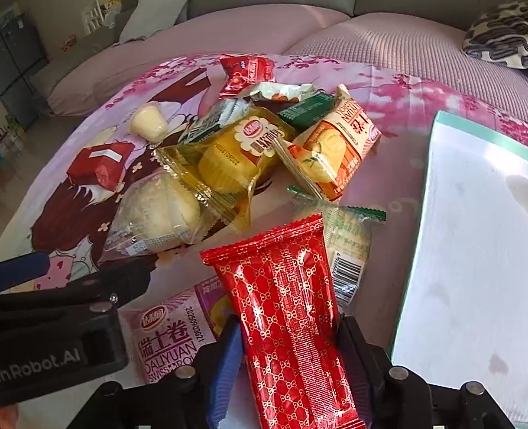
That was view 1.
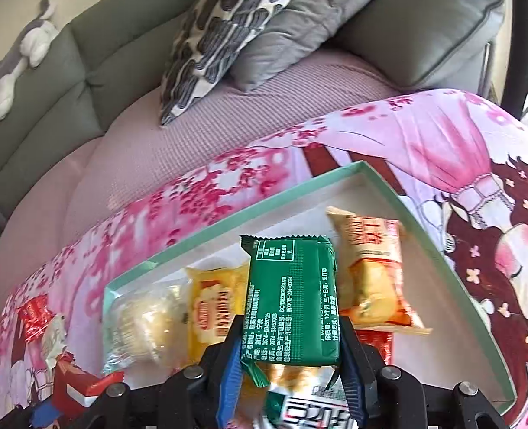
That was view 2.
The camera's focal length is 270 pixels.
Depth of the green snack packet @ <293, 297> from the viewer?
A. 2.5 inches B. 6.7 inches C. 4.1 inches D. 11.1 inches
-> C. 4.1 inches
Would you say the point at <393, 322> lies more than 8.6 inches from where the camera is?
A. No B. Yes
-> A. No
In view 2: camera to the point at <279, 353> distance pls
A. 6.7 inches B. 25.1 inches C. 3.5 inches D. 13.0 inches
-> C. 3.5 inches
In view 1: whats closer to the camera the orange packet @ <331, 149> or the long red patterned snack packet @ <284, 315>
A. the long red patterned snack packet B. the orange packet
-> A. the long red patterned snack packet
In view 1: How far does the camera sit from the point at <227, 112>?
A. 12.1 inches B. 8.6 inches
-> B. 8.6 inches
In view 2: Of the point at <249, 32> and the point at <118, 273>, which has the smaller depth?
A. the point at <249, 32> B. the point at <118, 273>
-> B. the point at <118, 273>
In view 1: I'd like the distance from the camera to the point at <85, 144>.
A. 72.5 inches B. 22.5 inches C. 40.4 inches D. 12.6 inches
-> D. 12.6 inches
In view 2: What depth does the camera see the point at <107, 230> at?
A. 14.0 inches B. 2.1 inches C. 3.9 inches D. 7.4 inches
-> A. 14.0 inches
